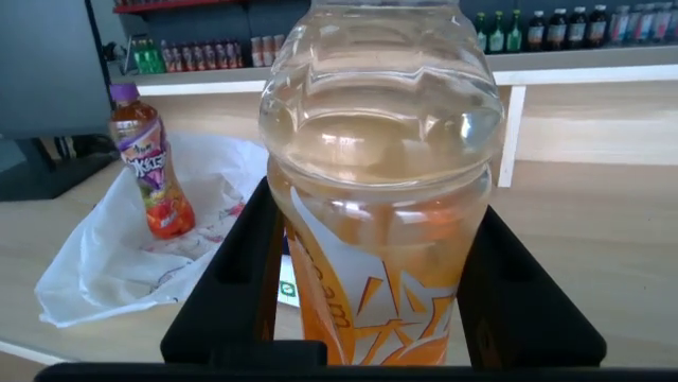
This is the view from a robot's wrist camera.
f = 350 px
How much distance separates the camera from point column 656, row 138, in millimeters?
Looks like 529 mm.
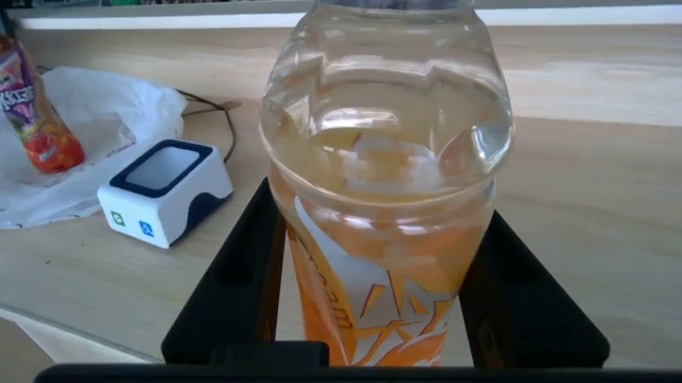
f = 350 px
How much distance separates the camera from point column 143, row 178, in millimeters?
Looks like 380 mm.
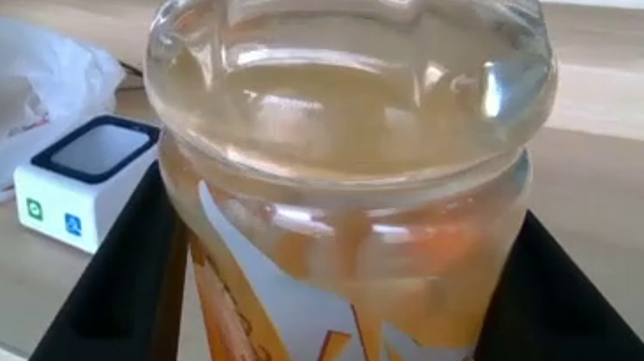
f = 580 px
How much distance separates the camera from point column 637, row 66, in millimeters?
Looks like 602 mm.
